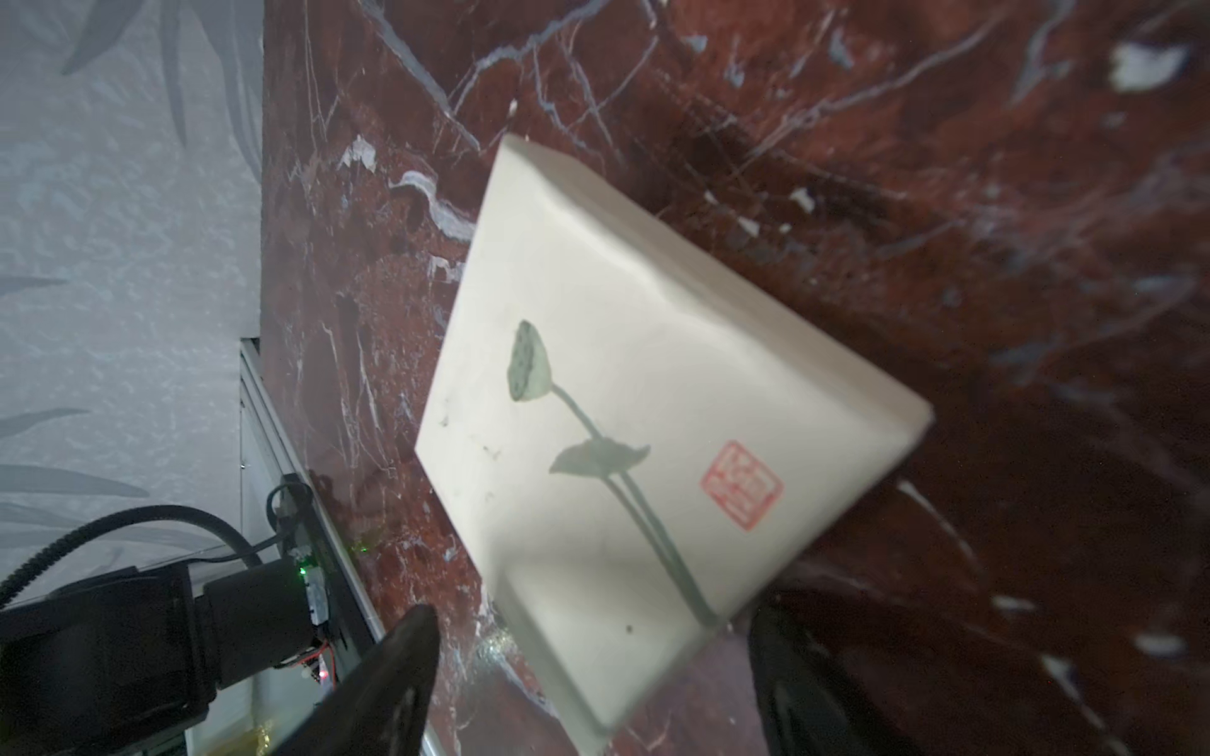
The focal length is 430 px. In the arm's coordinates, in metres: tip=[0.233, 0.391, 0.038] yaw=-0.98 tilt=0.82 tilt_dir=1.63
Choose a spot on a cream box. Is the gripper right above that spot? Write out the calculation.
Cream box: pixel (629, 366)
Where the gripper would land: (593, 622)
Error right in the image ≈ 0.018 m
Error up in the image ≈ 0.055 m
Image right, in the arm's axes = (cos(yaw), sin(yaw)) = (cos(-0.98), sin(-0.98)) = (0.557, -0.830)
Image up, in the arm's axes = (-sin(yaw), cos(yaw)) = (0.830, 0.557)
Move = error right × image right + error up × image up = 0.018 × (0.557, -0.830) + 0.055 × (0.830, 0.557) = (0.056, 0.016) m
Goal = tip + move = (0.233, 0.391) + (0.056, 0.016) = (0.289, 0.407) m
Length of the move = √(0.056² + 0.016²) = 0.058 m
Lined up (within 0.02 m)? 0.058 ≥ 0.02, so no
